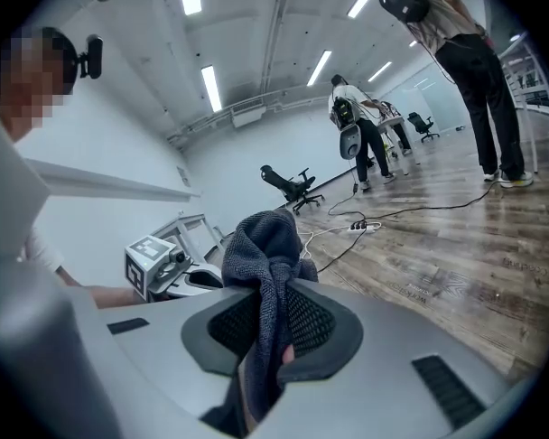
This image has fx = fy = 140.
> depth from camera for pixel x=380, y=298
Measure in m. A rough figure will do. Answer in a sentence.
Pixel x=380, y=298 appears at a camera distance of 0.4 meters.
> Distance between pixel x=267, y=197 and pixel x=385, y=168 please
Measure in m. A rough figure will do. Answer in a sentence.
Measured in 3D, the distance from pixel x=267, y=197 to pixel x=385, y=168 is 2.8 meters.
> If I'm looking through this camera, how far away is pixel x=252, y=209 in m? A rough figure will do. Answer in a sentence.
The camera sees pixel x=252, y=209 at a depth of 3.7 meters.
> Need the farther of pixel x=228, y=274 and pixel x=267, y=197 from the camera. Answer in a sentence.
Of the two, pixel x=228, y=274 and pixel x=267, y=197, the farther is pixel x=267, y=197.
